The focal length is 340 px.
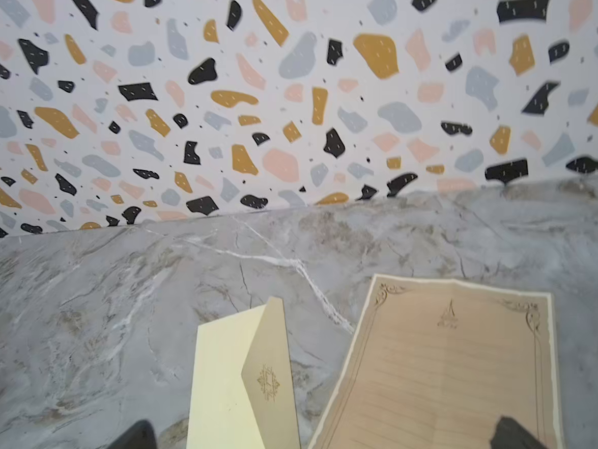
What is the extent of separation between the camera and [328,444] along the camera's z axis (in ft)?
0.958

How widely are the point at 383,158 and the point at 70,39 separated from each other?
45.0cm

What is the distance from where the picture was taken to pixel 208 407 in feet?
1.151

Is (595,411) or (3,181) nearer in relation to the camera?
(595,411)

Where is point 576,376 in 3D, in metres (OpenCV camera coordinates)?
(0.240, 0.123, 0.271)

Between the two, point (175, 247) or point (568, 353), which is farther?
point (175, 247)

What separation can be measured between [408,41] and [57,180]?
24.78 inches

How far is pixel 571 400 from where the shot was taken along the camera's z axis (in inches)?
10.25

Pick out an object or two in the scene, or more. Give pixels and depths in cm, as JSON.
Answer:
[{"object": "letter", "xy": [441, 388], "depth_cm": 29.7}, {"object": "envelope", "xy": [225, 415], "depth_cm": 33.9}]

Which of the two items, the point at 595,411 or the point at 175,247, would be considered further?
the point at 175,247

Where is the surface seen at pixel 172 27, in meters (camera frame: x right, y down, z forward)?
(-0.157, -0.230, 0.458)

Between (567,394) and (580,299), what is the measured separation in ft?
0.325

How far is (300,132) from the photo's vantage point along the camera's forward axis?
510mm

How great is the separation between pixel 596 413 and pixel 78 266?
27.83 inches

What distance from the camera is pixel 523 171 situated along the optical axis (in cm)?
47.0

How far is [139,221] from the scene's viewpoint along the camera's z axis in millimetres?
690

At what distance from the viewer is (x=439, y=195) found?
48.2 cm

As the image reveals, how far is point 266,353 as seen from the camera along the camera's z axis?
377 millimetres
